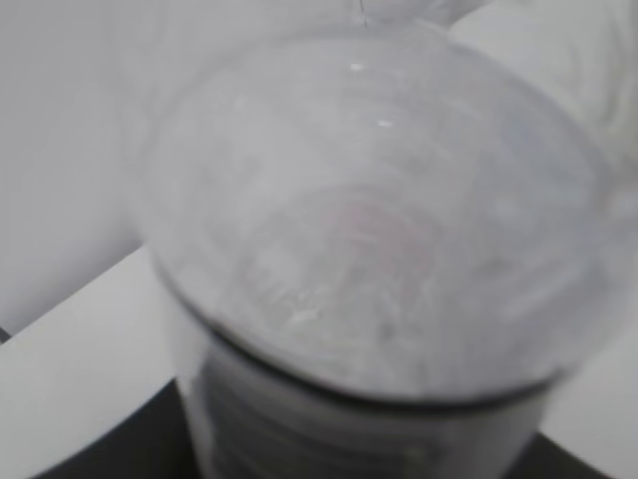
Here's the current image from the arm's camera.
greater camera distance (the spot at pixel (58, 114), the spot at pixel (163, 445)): The spot at pixel (58, 114).
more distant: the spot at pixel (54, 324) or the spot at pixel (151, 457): The spot at pixel (54, 324).
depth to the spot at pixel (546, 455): 0.07 m.
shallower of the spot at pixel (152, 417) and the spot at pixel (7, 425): The spot at pixel (152, 417).
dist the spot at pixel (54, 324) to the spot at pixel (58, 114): 0.13 m.
